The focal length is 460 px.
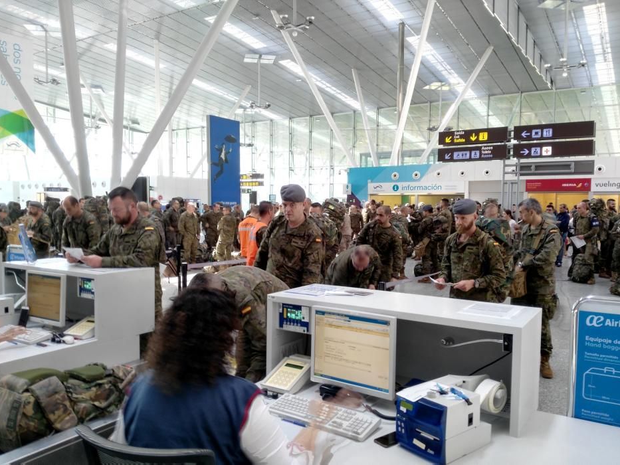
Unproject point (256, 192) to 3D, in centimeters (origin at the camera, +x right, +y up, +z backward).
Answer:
(-259, 192, -2224)

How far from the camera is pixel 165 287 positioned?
25.4 feet

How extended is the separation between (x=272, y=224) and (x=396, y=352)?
1.85m

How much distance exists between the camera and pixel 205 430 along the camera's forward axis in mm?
1159

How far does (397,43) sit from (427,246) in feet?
25.6

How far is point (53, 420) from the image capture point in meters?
1.72

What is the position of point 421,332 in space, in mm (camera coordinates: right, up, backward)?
(542, -485, -2220)

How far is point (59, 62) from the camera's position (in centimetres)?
1743

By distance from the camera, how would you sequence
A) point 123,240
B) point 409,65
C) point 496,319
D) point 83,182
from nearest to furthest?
point 496,319
point 123,240
point 83,182
point 409,65

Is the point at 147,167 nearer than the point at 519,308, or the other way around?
the point at 519,308

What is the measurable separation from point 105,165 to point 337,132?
48.3 ft

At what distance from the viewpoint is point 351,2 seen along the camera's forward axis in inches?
448

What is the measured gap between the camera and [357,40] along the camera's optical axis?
13792mm

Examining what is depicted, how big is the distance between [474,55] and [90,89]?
46.7 ft

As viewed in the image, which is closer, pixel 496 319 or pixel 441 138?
pixel 496 319

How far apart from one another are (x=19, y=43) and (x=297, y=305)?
807cm

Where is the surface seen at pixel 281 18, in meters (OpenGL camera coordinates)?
(-0.63, 4.71, -10.05)

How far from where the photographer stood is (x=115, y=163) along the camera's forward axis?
8500 mm

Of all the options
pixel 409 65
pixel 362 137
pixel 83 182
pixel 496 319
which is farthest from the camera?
pixel 362 137

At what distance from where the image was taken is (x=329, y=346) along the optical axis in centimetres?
211

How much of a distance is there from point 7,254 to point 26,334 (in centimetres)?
132

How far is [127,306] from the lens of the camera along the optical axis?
322 centimetres

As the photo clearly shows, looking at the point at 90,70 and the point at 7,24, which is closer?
the point at 7,24
